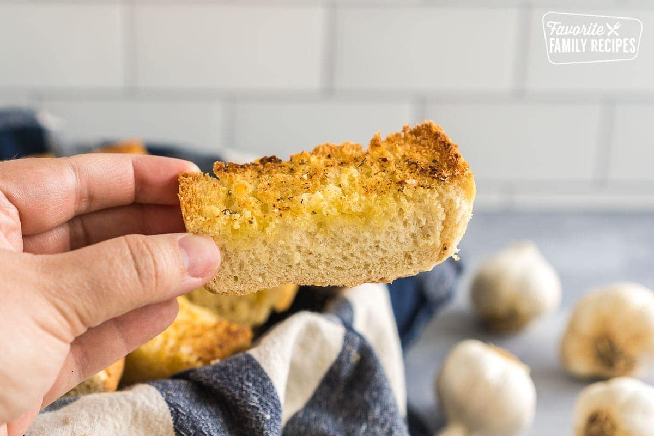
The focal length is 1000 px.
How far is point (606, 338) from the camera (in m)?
0.42
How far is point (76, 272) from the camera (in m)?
0.30
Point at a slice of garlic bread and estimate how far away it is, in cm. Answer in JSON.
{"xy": [333, 213], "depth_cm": 33.0}
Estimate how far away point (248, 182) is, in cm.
34.6
